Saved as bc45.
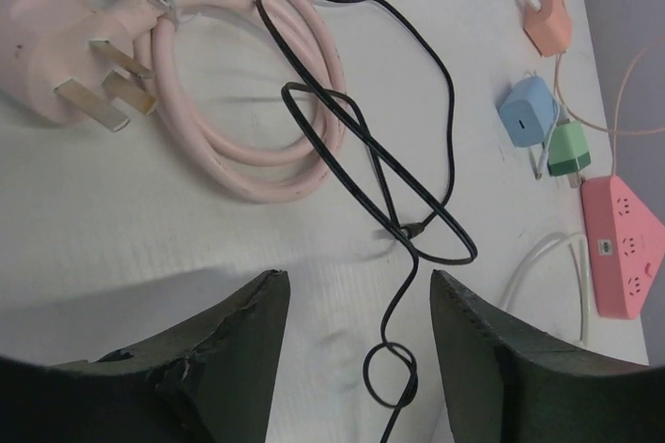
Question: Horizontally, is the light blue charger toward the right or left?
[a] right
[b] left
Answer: [a] right

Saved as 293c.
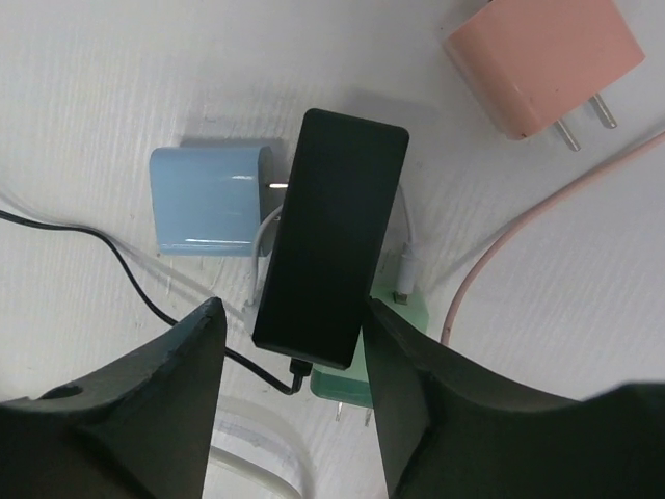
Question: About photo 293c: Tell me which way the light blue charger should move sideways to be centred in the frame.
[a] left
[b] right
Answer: [b] right

